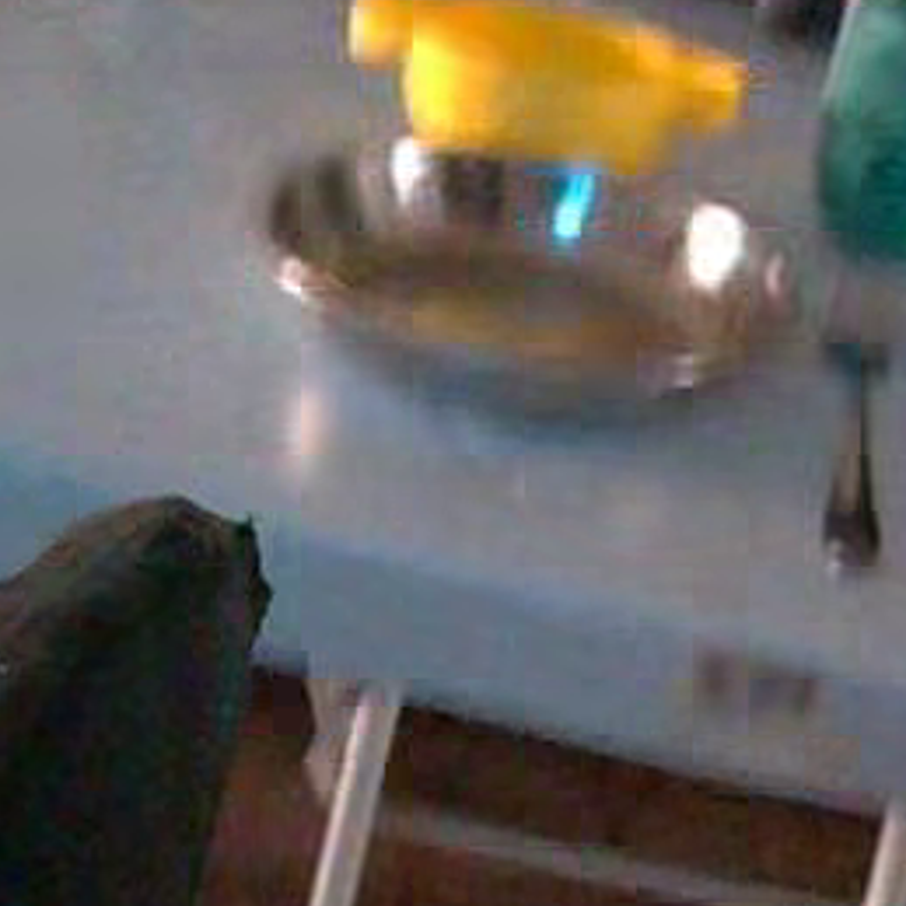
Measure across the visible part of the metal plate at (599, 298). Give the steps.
True size ≈ 14.2 cm
Edge pixels: (268, 242), (785, 330)
Apparent size = √((785 − 268)² + (330 − 242)²) = 524 px
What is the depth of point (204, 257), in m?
0.405
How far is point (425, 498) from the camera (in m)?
0.318
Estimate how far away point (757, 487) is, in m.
0.352
